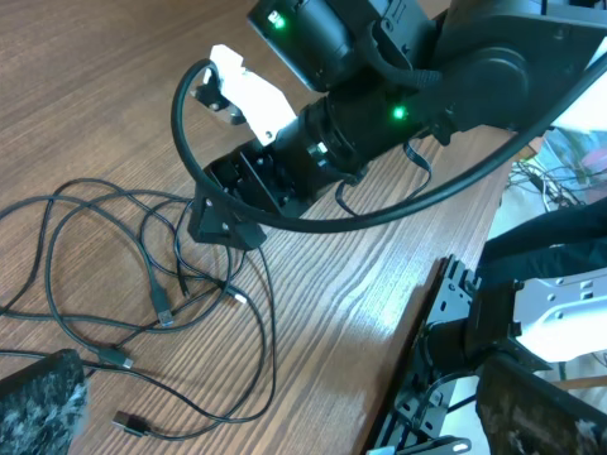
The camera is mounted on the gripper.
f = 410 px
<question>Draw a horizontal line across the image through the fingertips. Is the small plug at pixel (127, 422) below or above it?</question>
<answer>Below.</answer>
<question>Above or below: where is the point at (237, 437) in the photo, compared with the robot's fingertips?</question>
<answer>Below.</answer>
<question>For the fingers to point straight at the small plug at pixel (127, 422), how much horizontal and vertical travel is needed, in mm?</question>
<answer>Left 141 millimetres; down 242 millimetres.</answer>
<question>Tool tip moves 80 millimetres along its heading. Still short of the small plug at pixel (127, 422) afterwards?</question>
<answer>Yes.</answer>
